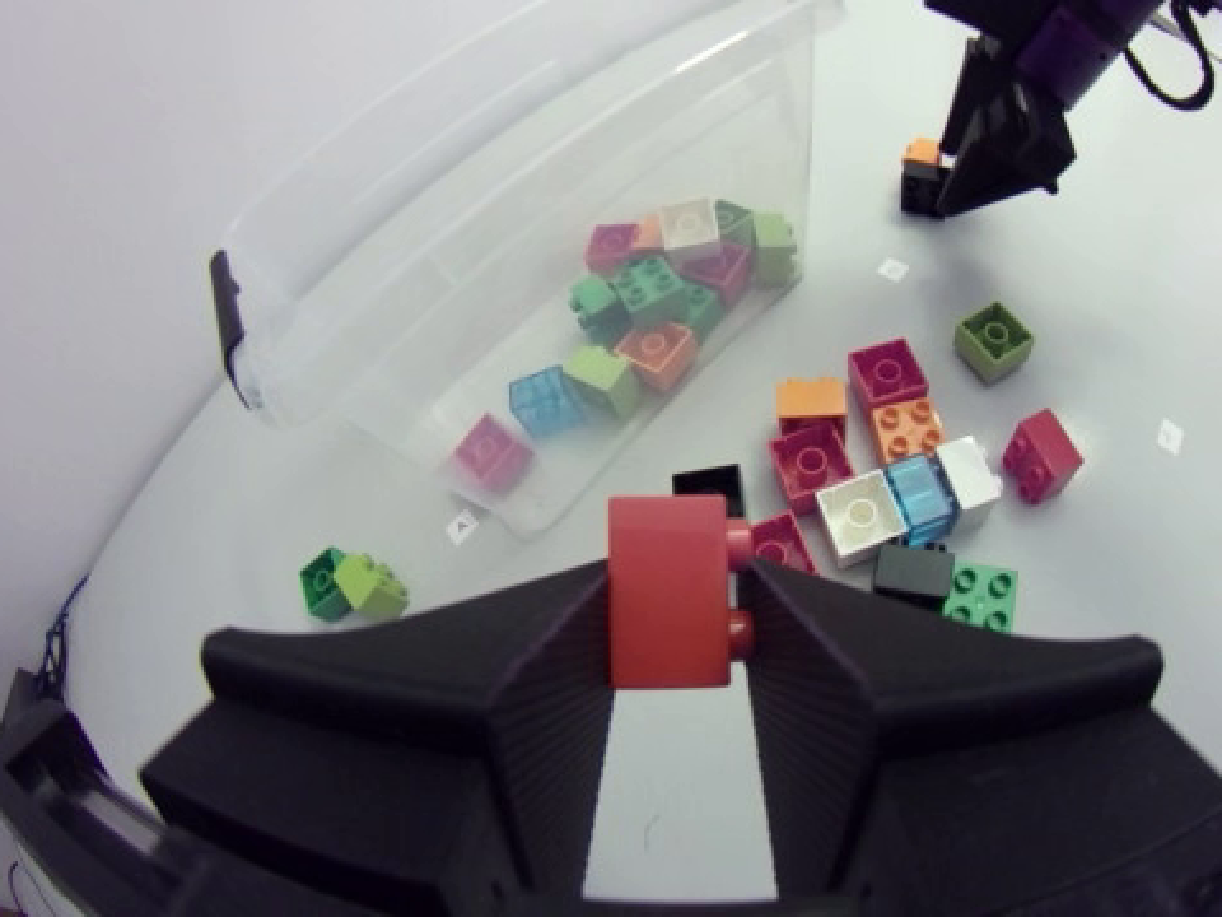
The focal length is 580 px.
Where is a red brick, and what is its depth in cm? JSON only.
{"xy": [668, 592], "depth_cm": 8.7}
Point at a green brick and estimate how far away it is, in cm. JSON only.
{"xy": [352, 587], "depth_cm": 26.2}
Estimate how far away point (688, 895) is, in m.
0.181
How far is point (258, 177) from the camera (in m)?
0.406
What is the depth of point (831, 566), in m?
0.247
